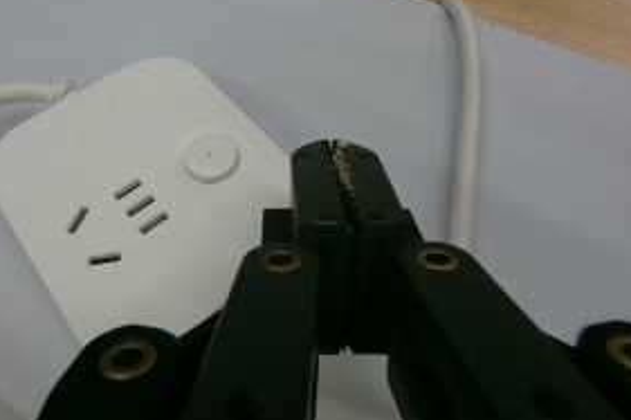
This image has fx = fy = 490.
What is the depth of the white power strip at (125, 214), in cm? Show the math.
Actual span ≈ 6.5 cm
Edges: (37, 266), (262, 134)
Span in pixels = √((262 − 37)² + (266 − 134)²) = 261 px
Distance = focal length × actual span ÷ span in pixels = 490 × 6.5 ÷ 261 = 12.2 cm
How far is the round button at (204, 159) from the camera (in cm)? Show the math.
Actual span ≈ 1.4 cm
Edges: (185, 159), (239, 159)
Span in pixels = 239 − 185 = 54 px
Distance = focal length × actual span ÷ span in pixels = 490 × 1.4 ÷ 54 = 12.7 cm
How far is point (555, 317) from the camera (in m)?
0.15
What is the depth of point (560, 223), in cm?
16.3
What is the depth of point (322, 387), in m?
0.13
